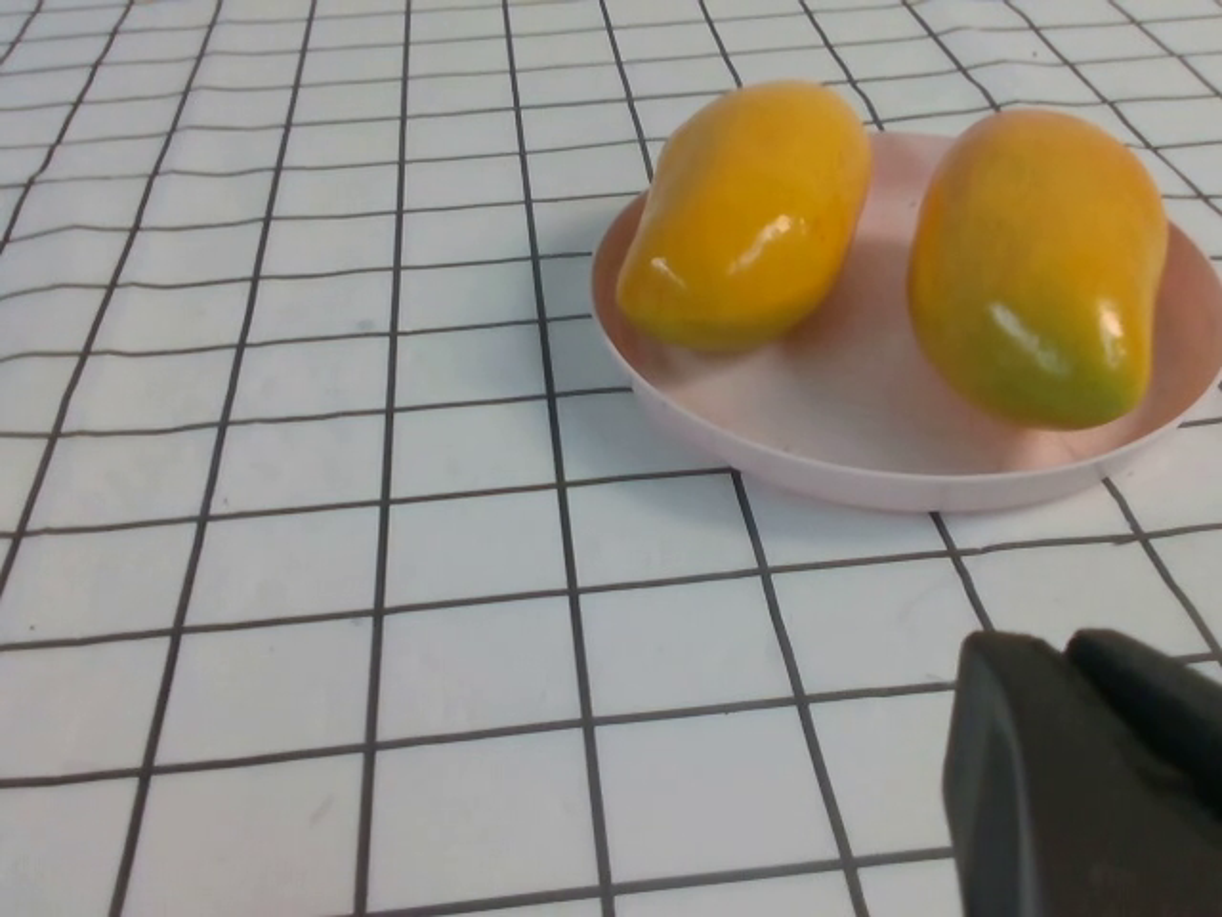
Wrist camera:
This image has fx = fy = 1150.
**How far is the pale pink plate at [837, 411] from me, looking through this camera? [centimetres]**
33.1 cm from the camera.

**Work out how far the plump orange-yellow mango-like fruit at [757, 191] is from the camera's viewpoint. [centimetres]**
It's roughly 32.1 cm from the lens.

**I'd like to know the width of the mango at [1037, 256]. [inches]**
I'd put it at 2.5 in.

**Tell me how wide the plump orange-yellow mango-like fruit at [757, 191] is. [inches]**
Somewhere near 2.4 in.

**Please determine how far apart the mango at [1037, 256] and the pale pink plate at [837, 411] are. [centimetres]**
About 7.0 cm.

